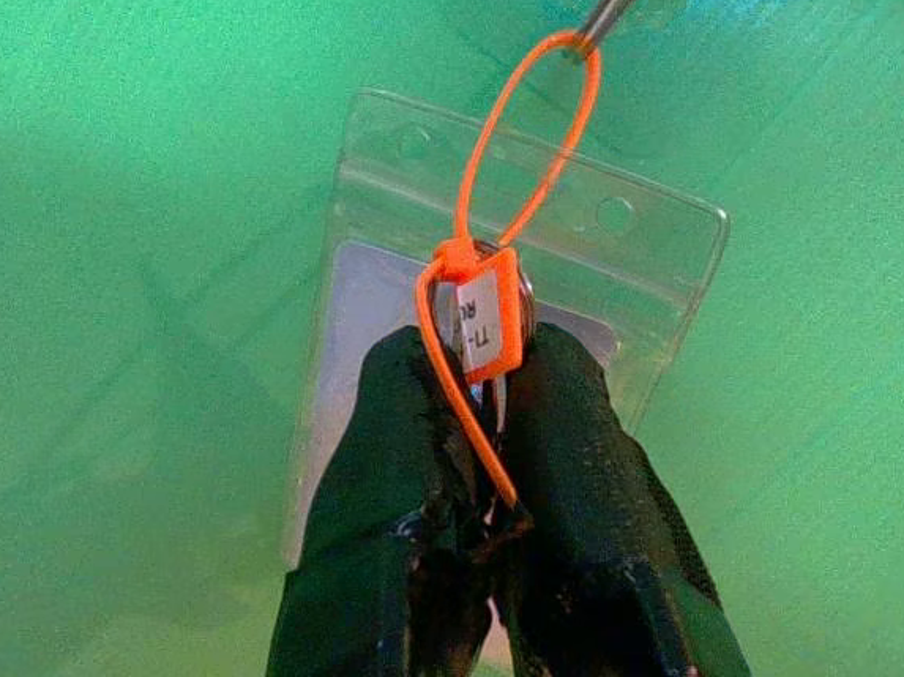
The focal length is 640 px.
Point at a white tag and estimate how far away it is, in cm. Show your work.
Pixel: (475, 297)
Opposite edges: (476, 279), (483, 366)
Size in the image = √((483 − 476)² + (366 − 279)²) = 87 px
Actual size ≈ 1.2 cm
Distance = focal length × actual size ÷ size in the image = 640 × 1.2 ÷ 87 = 8.8 cm
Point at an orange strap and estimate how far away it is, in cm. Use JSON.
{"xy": [455, 262], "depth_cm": 9.1}
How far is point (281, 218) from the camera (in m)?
0.130
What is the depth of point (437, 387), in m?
0.077
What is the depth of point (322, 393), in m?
0.137
